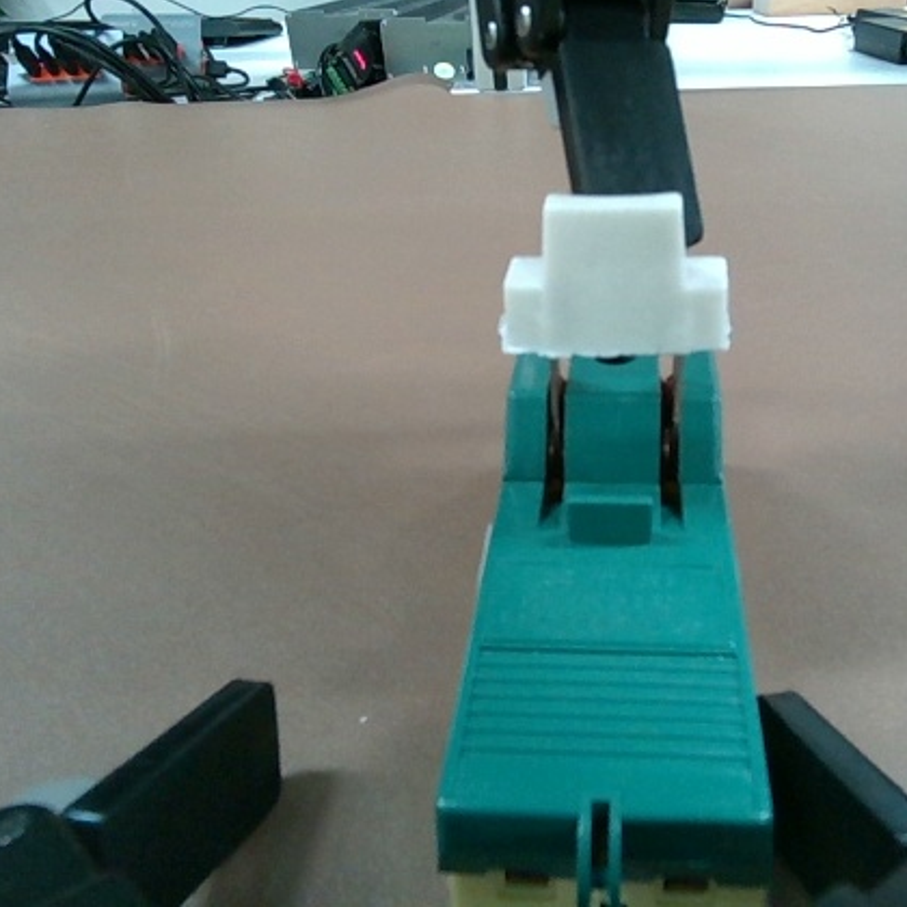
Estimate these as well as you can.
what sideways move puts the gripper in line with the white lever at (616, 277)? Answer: Right 0.018 m
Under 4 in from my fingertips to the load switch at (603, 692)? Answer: Yes
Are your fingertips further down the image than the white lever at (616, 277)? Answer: Yes
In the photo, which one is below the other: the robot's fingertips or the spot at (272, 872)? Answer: The spot at (272, 872)
